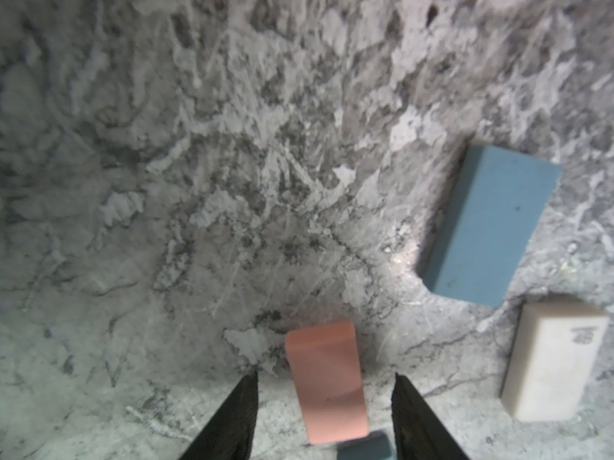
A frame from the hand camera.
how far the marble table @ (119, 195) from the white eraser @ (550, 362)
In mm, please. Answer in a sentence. The marble table @ (119, 195) and the white eraser @ (550, 362) sit about 155 mm from each other.
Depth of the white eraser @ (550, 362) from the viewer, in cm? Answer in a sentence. The estimated depth of the white eraser @ (550, 362) from the camera is 9.4 cm.
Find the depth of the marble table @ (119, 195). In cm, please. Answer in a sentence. Relative to the camera, the marble table @ (119, 195) sits at a depth of 8.2 cm.
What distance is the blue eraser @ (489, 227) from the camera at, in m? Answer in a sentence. The distance from the camera to the blue eraser @ (489, 227) is 0.078 m.
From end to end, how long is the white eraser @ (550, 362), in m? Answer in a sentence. At its longest, the white eraser @ (550, 362) measures roughly 0.048 m.
